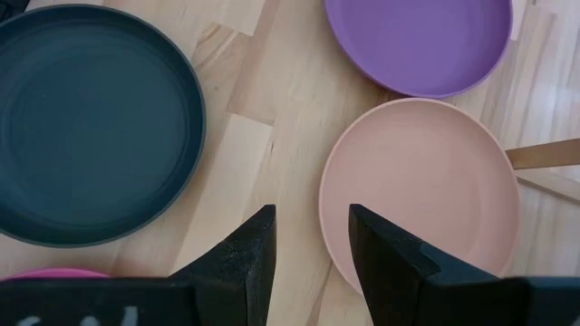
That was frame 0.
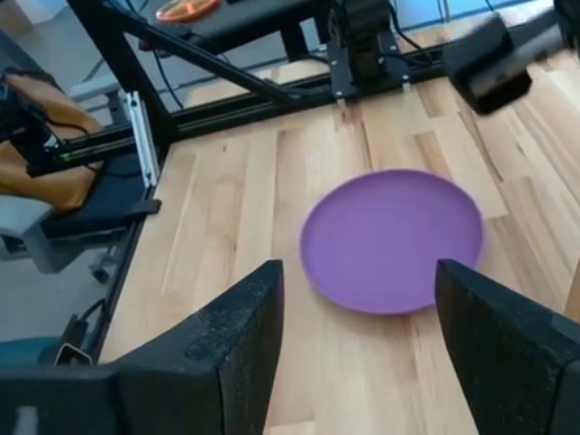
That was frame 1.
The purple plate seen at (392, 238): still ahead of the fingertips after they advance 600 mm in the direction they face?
no
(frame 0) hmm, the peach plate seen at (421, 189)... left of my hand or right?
right
